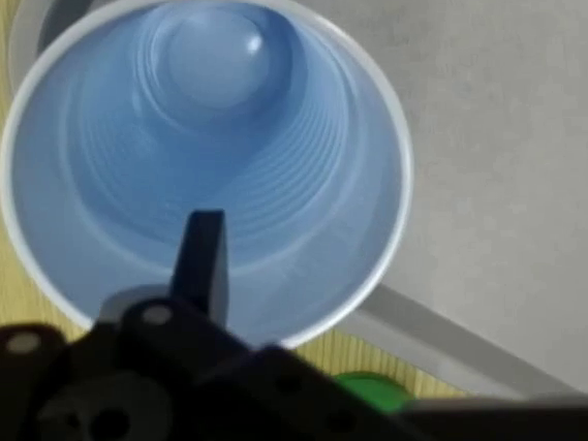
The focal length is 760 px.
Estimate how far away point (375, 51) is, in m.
0.284
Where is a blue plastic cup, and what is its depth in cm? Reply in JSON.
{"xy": [205, 101], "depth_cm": 28.7}
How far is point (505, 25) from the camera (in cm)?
28.3
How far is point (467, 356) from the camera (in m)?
0.328
